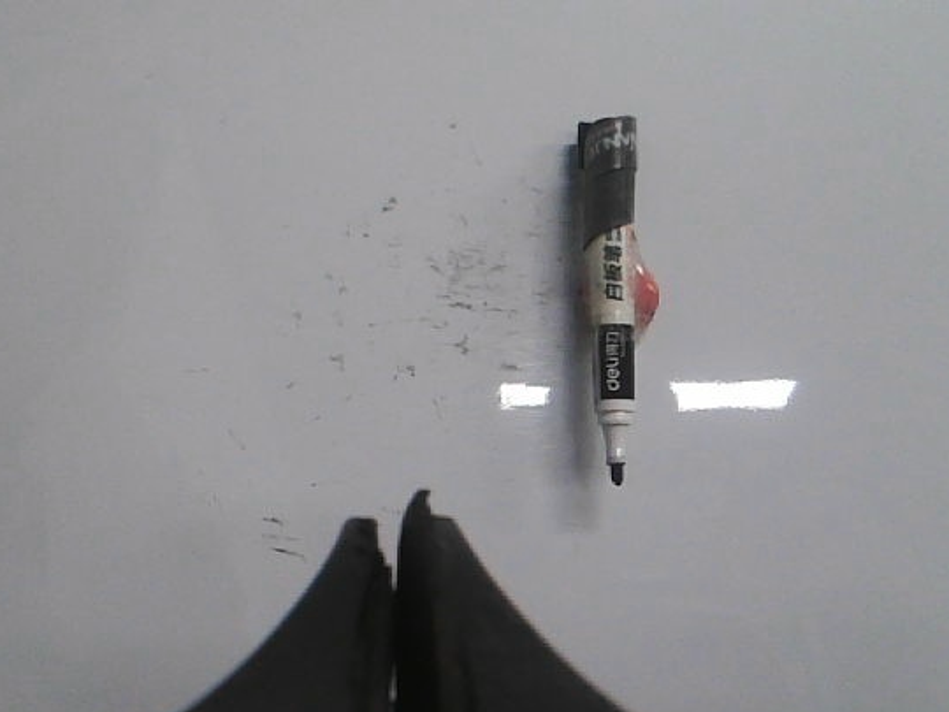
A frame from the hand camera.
- Estimate the actual length of the marker at column 607, row 141. Tell me briefly.
- 13.8cm or so.
- Planning a pinch grasp on the marker at column 607, row 141: how wide is it? Answer in a sentence.
- I'd say 1.8cm.
- What distance is the marker at column 607, row 141 from the camera at? Answer in a sentence.
- It's roughly 32.5cm from the lens.
